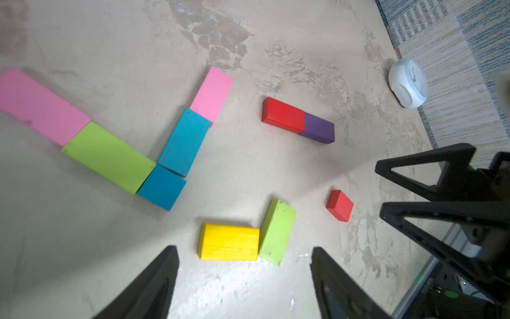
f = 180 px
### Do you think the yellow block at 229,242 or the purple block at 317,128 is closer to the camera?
the yellow block

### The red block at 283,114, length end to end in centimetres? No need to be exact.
approx. 6 cm

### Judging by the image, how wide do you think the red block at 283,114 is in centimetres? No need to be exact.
approx. 3 cm

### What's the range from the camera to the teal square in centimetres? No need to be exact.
approx. 16 cm

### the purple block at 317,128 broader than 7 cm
no

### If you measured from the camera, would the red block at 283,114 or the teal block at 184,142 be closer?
the teal block

